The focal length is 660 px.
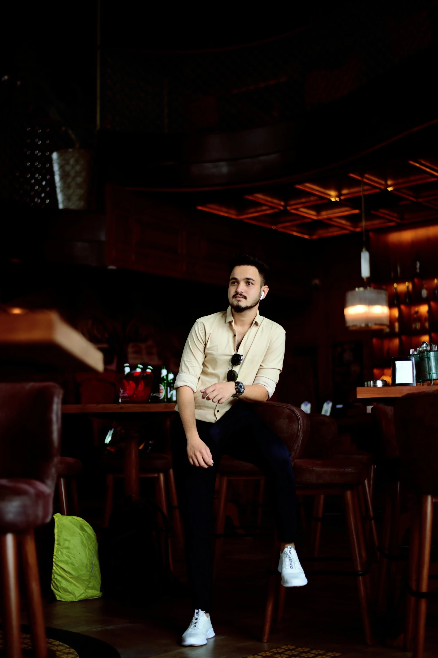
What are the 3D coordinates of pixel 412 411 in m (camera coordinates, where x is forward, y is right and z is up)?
(2.06, 0.61, -0.26)

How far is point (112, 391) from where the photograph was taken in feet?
24.6

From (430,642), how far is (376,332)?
6.19 metres

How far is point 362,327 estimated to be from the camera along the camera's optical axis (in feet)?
23.3

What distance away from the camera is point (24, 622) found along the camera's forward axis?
273 centimetres

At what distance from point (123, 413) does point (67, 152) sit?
477 centimetres

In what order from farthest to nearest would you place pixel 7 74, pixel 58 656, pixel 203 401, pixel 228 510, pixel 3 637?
pixel 7 74, pixel 228 510, pixel 203 401, pixel 58 656, pixel 3 637

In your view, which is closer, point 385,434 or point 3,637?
point 3,637

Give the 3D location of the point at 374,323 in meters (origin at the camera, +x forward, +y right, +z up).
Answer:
(7.02, 1.66, 0.06)

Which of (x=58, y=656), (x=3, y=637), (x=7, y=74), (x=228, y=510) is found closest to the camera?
(x=3, y=637)

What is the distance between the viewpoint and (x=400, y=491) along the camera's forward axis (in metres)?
2.81

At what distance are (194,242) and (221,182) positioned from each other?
1.15 meters

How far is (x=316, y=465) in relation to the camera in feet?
8.27

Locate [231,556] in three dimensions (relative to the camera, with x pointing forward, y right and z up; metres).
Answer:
(4.18, 0.08, -1.44)

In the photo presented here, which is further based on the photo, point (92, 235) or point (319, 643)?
point (92, 235)

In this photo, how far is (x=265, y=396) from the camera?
105 inches

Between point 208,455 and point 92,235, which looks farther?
point 92,235

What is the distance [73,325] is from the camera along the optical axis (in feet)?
25.6

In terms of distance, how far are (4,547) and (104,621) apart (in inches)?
48.0

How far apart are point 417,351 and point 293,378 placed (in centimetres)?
489

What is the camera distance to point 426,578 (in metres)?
1.95

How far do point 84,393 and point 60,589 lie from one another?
14.9 ft

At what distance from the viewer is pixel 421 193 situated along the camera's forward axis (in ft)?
23.5
